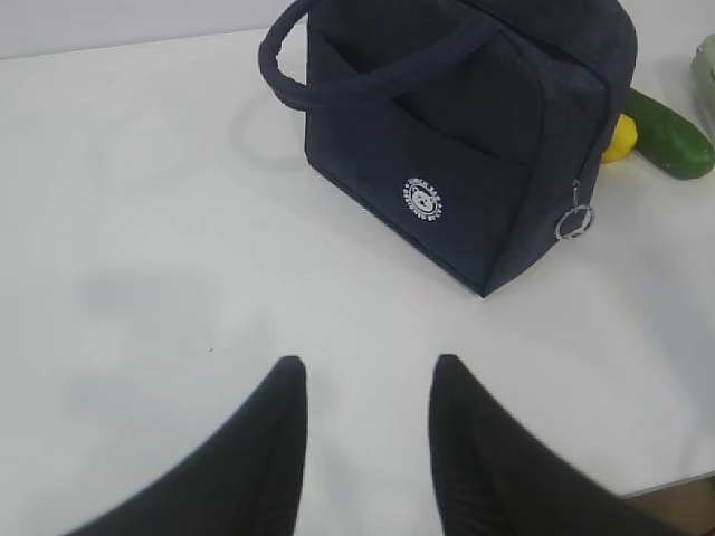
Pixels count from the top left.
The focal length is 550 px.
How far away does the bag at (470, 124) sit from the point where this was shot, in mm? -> 318 mm
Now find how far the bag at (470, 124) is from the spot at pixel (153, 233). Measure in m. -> 0.270 m
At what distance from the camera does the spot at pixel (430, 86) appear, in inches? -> 12.6 in
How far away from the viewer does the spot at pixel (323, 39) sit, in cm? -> 38.1 cm
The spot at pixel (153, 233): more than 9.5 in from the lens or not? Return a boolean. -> true
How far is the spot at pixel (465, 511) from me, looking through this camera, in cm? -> 8.6 cm
